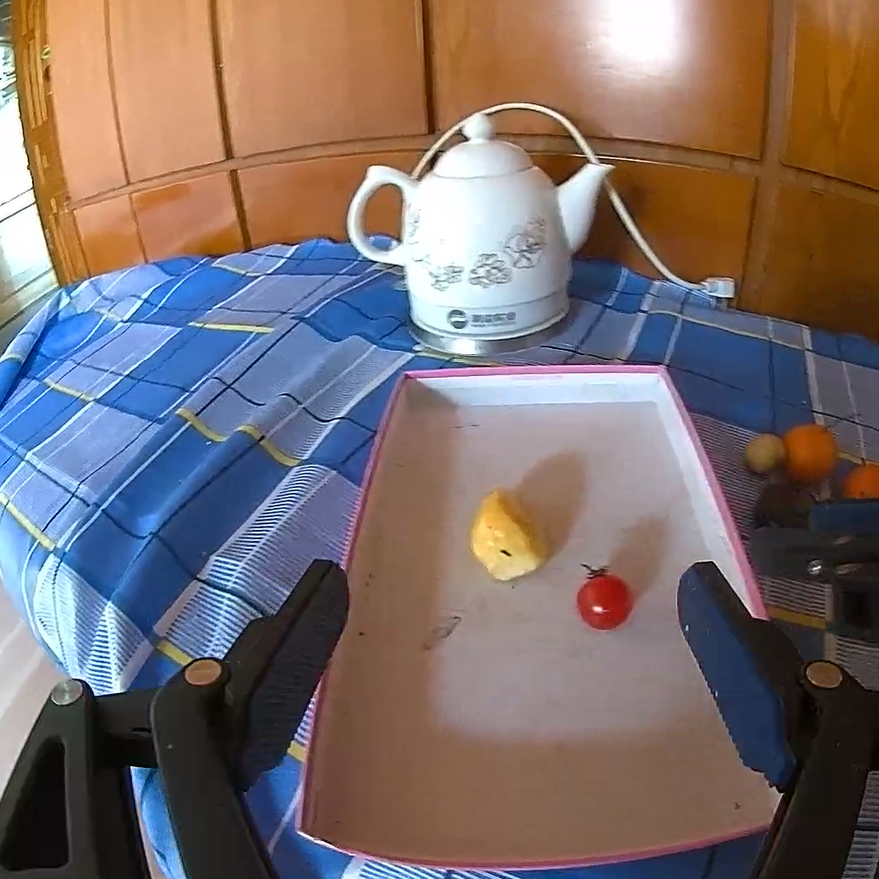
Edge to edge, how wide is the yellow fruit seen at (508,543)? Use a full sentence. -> Edge to edge, the yellow fruit seen at (508,543) spans 4.1 cm.
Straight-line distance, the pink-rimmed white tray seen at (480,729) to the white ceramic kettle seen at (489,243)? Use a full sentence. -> The white ceramic kettle seen at (489,243) lies at a distance from the pink-rimmed white tray seen at (480,729) of about 33.3 cm.
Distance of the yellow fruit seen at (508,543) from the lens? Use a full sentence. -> The distance from the camera to the yellow fruit seen at (508,543) is 24.5 cm.
